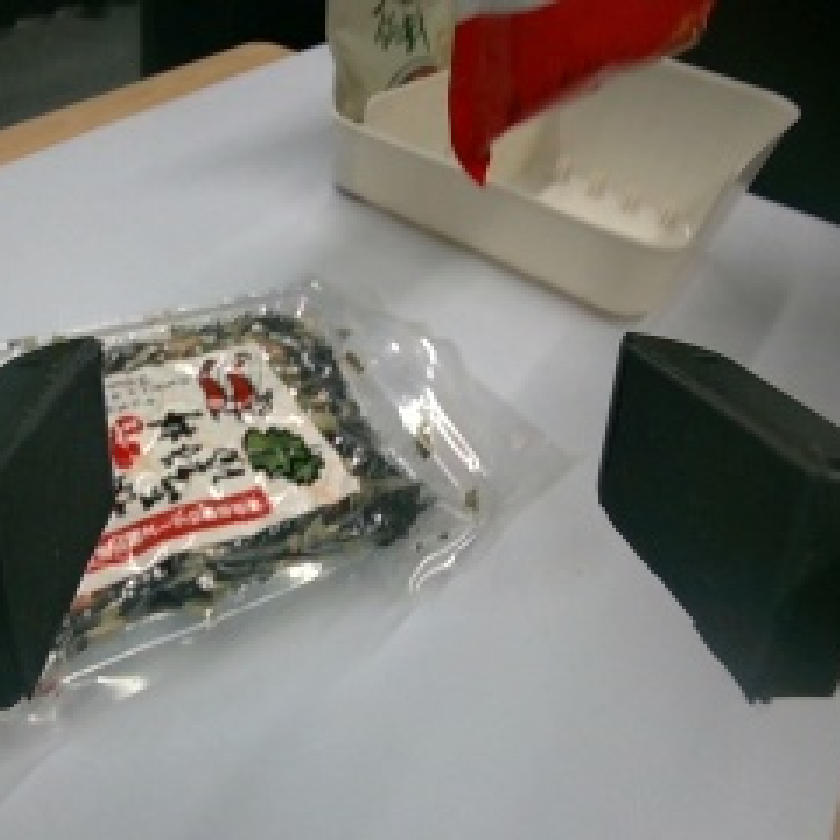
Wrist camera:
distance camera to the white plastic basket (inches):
19.6
